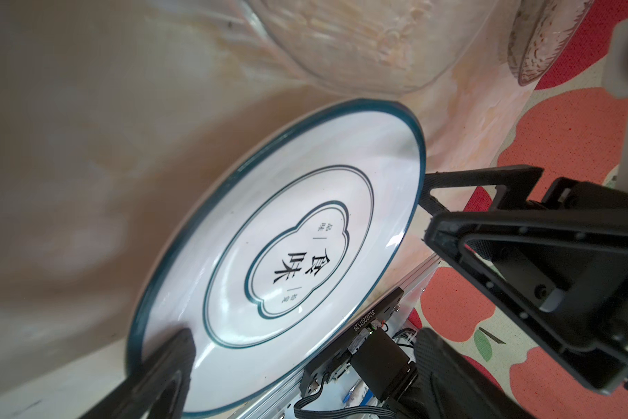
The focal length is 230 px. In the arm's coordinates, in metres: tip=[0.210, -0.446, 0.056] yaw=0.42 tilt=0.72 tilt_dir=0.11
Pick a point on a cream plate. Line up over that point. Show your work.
Cream plate: at (275, 261)
Going straight down, the gripper lands at: (257, 278)
Gap right in the picture ≈ 0.011 m
Gap up in the picture ≈ 0.005 m
Picture right, in the arm's axes = (cos(yaw), sin(yaw)) = (cos(0.42), sin(0.42)) = (0.913, 0.408)
Picture up, in the arm's axes = (-sin(yaw), cos(yaw)) = (-0.408, 0.913)
Move = gap right · picture right + gap up · picture up = 0.011 · (0.913, 0.408) + 0.005 · (-0.408, 0.913) = (0.008, 0.009) m
New position = tip + move = (0.210, -0.446) + (0.008, 0.009) = (0.218, -0.437) m
Length of the move = √(0.008² + 0.009²) = 0.012 m
Lined up to begin with (within 0.02 m)? 0.012 < 0.02, so yes
